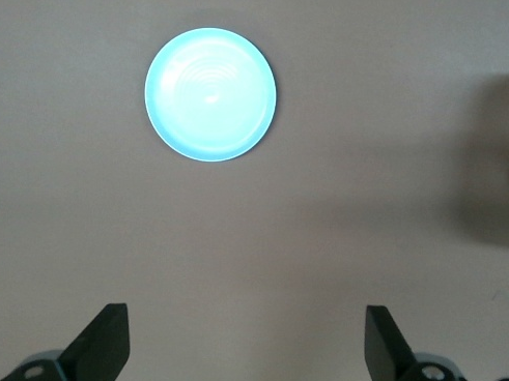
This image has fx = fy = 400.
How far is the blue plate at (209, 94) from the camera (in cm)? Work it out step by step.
Physical size: about 18.4 cm
Edges: (210, 28), (210, 160)
Size in pixels = 160 - 28 = 132 px
Distance = focal length * physical size / size in pixels = 400 * 18.4 / 132 = 55.8 cm
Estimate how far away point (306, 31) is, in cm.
56.0
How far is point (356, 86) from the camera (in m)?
0.57
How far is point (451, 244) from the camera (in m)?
0.61
